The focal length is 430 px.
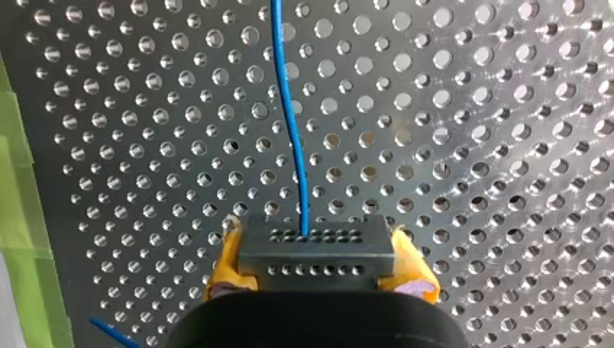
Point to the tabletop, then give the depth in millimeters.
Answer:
[469,145], 238 millimeters

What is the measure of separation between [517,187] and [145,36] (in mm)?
222

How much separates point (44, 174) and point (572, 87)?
31.3 centimetres

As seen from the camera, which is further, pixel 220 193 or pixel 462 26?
pixel 220 193

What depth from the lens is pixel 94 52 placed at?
0.823 ft

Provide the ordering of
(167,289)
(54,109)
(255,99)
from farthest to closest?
(167,289) → (54,109) → (255,99)

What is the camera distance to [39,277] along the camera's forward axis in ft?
1.024

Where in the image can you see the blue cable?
(293, 131)

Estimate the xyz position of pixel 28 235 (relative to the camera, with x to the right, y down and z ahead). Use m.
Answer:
(-0.193, 0.034, 0.301)

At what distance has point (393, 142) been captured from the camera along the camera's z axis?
0.243 m

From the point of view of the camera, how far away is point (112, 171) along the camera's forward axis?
0.275 metres

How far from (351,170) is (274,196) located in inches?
1.95

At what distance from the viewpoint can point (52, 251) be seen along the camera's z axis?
0.303 m

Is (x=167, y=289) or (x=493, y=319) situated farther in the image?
(x=167, y=289)

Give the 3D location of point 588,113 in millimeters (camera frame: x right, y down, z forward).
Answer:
(143, -37, 223)

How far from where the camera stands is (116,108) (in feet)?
0.854

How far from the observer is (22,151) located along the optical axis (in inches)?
11.01

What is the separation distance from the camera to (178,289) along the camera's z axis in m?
0.297

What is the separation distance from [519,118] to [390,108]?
6.7 cm

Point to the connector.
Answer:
(316, 245)
